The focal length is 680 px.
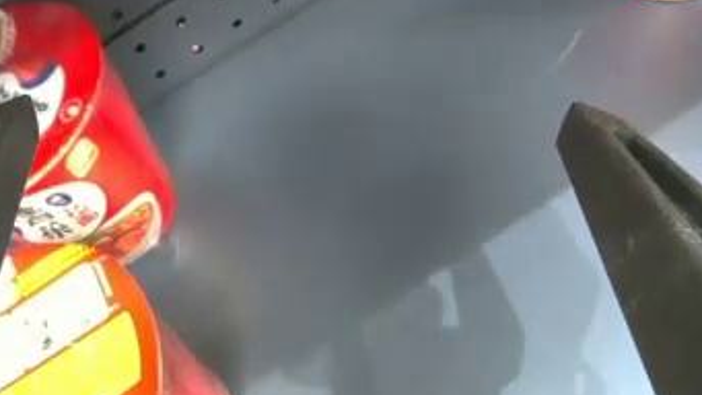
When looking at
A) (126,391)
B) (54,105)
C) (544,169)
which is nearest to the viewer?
(126,391)

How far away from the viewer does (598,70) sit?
320 mm

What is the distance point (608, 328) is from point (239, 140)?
18.2 centimetres

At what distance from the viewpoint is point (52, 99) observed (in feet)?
0.773

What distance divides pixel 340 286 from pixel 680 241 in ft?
0.686

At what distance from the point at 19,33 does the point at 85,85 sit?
0.049 metres

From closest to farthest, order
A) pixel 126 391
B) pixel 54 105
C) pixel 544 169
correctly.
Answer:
pixel 126 391
pixel 54 105
pixel 544 169

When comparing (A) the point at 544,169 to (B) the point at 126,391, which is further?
(A) the point at 544,169

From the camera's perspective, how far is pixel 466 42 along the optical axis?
1.116 feet

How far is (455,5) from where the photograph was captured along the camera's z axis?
1.150 feet

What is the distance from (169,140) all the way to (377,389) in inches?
6.49

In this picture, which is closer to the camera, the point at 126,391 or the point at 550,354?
the point at 126,391

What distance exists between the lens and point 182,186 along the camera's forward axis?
33.2 centimetres

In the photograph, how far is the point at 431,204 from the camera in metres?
0.305

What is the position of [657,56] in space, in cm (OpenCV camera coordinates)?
(13.4, -6.3, 31.9)

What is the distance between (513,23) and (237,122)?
0.472 ft

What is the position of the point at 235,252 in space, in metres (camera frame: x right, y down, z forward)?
(-0.054, 0.025, 0.311)

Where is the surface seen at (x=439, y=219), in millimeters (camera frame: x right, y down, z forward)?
(37, 9, 301)

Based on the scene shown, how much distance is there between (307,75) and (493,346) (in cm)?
16.1

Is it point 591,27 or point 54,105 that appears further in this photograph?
point 591,27

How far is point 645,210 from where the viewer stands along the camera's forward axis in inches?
4.01

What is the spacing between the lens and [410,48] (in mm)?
344

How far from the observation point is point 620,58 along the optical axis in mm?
321
